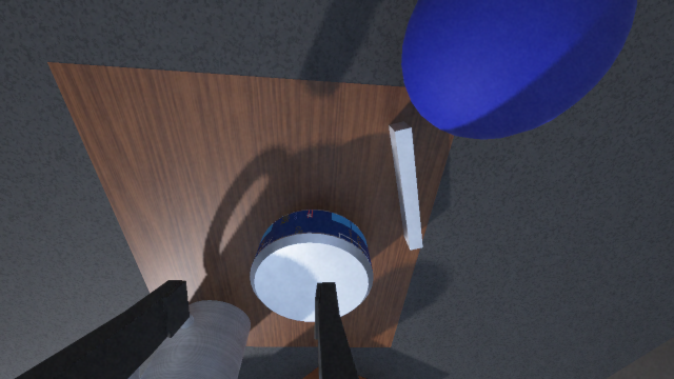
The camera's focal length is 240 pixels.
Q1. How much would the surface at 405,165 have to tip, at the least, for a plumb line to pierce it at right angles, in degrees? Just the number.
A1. 1

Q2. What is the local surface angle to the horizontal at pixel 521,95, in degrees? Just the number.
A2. 23

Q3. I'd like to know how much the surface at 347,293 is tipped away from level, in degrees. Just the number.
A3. 0

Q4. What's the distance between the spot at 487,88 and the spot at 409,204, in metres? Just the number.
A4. 0.090

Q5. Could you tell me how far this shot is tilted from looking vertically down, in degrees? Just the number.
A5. 28

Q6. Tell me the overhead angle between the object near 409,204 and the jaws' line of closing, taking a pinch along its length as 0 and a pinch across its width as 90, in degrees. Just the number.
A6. 75

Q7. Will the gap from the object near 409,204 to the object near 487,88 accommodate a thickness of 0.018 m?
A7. nope

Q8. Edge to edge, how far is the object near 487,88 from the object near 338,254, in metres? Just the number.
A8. 0.083

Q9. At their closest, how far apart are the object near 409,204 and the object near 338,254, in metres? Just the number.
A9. 0.030

